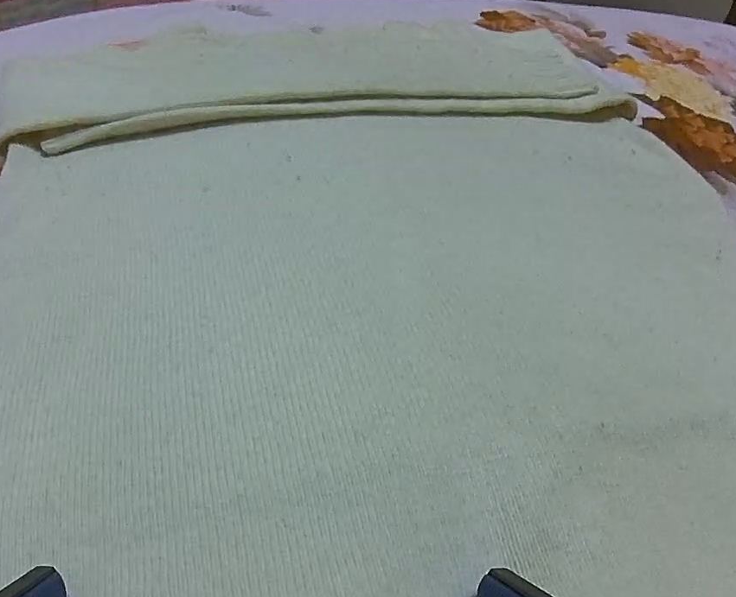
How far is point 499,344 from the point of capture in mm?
210

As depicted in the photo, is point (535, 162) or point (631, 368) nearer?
point (631, 368)

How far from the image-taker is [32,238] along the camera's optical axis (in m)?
0.248

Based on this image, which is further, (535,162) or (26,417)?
(535,162)

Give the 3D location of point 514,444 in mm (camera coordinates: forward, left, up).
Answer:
(177, -42, -40)

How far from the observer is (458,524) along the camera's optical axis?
0.507 ft

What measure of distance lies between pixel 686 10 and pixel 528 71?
274.7 centimetres

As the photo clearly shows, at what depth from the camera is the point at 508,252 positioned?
0.830 ft

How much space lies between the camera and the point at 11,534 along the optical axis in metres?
0.142

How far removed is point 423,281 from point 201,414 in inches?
3.76

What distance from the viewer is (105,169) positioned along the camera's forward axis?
29.4 cm

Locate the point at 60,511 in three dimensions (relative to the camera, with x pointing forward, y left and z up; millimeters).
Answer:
(149, 80, -54)

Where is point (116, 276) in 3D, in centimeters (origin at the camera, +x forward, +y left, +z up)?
(22.8, 9.2, 1.0)

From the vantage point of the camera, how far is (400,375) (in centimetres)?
19.6

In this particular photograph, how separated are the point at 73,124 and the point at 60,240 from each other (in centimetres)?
10.9

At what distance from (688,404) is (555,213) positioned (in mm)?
114

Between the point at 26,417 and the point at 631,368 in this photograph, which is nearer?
the point at 26,417

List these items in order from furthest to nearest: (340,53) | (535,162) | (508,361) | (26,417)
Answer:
(340,53) > (535,162) > (508,361) > (26,417)

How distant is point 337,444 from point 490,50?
1.214ft

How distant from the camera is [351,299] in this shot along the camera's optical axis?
0.729ft

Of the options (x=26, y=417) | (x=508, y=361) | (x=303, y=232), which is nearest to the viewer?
(x=26, y=417)

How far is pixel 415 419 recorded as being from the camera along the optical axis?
0.595ft

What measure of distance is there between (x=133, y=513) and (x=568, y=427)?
0.410ft
